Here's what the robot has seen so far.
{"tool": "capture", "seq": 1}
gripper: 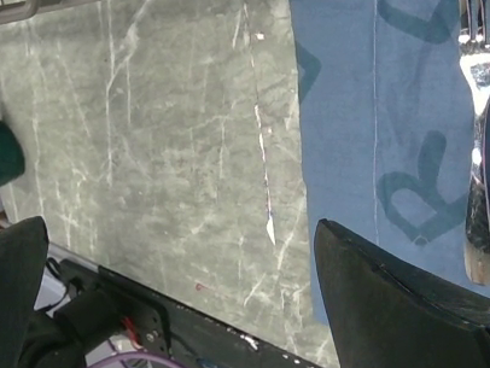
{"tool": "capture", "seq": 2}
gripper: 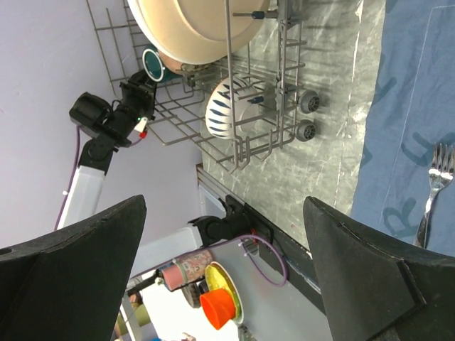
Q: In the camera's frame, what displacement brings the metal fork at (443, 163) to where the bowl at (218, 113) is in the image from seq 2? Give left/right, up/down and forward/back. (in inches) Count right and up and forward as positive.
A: (-9.9, 3.0, 4.5)
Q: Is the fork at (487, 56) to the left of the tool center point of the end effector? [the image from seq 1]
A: Nope
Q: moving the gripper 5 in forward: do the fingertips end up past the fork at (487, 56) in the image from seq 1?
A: Yep
